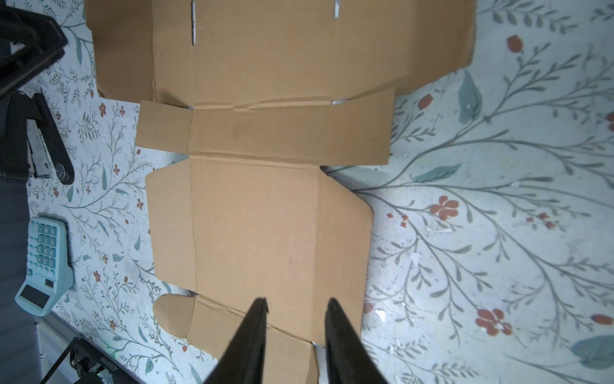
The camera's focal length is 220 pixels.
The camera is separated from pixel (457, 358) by 6.0 inches.
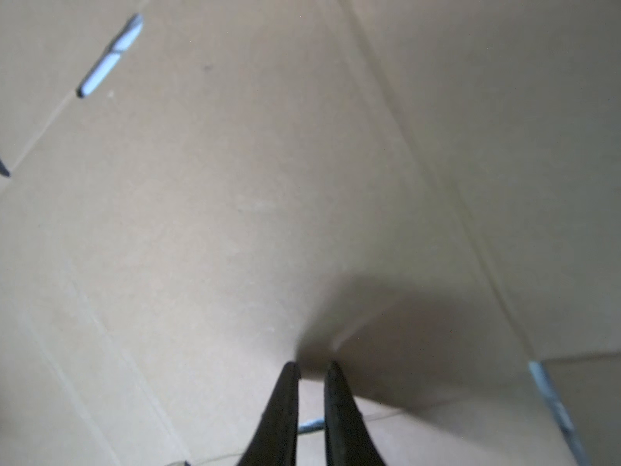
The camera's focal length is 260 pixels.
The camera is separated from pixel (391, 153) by 2.9 inches.
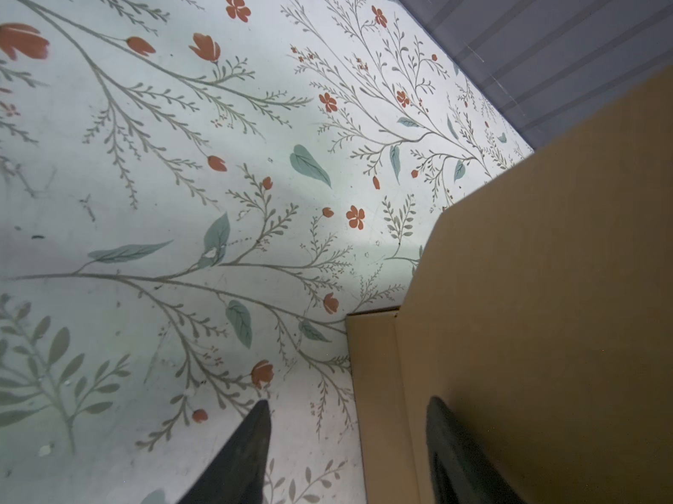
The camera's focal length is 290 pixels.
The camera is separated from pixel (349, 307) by 7.3 inches.
